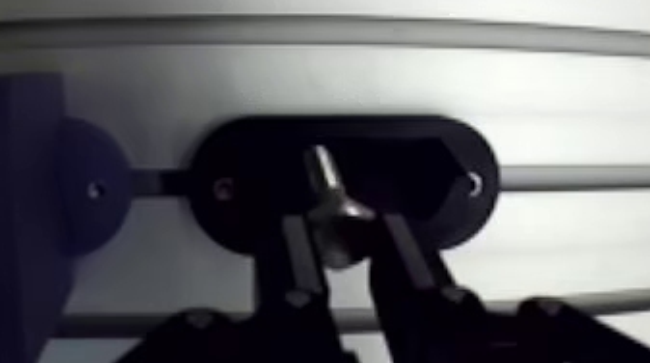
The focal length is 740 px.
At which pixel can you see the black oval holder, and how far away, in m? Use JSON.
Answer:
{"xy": [442, 165], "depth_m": 0.242}

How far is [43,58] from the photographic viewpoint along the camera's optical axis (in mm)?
227

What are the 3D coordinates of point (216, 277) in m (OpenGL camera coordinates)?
(-0.036, -0.032, -0.248)

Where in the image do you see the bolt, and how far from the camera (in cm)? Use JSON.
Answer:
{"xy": [330, 190], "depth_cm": 19.4}

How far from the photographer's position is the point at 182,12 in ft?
0.758

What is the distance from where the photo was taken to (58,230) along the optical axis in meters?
0.216

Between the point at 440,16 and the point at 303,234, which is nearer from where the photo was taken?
the point at 303,234

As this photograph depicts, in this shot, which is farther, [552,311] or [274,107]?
[274,107]

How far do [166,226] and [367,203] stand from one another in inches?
2.63

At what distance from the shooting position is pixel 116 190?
22.8cm

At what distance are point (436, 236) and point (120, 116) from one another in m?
0.111

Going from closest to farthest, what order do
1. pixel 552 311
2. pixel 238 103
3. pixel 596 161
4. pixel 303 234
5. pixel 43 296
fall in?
pixel 552 311, pixel 303 234, pixel 43 296, pixel 238 103, pixel 596 161

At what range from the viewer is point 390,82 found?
9.72 inches

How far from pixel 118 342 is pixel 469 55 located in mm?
157

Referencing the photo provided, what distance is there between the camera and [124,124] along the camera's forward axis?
235 millimetres

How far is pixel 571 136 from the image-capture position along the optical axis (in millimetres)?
261

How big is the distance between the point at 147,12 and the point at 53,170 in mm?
60

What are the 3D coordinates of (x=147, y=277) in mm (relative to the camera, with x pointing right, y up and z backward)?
(-60, -32, -244)

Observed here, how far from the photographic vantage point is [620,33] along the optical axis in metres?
0.265
